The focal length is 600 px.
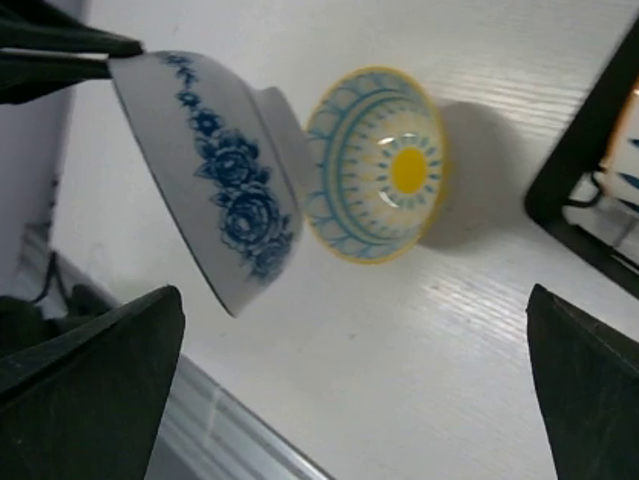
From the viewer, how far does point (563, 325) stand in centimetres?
11.7

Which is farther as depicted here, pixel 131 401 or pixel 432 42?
pixel 432 42

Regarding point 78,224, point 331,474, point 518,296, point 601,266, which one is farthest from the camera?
point 78,224

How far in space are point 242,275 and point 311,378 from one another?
10.47 inches

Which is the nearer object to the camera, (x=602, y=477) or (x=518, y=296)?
(x=602, y=477)

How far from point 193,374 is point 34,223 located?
45.7cm

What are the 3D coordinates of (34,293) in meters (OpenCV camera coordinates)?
(-0.394, 0.074, 0.873)

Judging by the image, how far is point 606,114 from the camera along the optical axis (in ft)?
0.863

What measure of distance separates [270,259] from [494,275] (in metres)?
0.177

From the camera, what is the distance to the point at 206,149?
8.70 inches

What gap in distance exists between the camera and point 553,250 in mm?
339

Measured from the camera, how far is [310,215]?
40.7cm

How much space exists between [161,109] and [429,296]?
0.785ft

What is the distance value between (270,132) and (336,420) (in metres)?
0.284

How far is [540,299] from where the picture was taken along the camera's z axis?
0.447 feet

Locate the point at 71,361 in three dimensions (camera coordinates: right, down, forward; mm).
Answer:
(-40, 20, 102)

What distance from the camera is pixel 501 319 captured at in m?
0.362

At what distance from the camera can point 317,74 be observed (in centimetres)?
48.3

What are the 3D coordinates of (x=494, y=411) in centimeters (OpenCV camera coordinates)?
(10.8, 10.6, 36.5)

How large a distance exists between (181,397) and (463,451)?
322 millimetres

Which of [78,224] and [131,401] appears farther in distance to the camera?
[78,224]

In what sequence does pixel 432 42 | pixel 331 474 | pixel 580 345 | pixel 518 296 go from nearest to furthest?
1. pixel 580 345
2. pixel 518 296
3. pixel 432 42
4. pixel 331 474

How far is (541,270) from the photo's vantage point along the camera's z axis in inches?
13.53
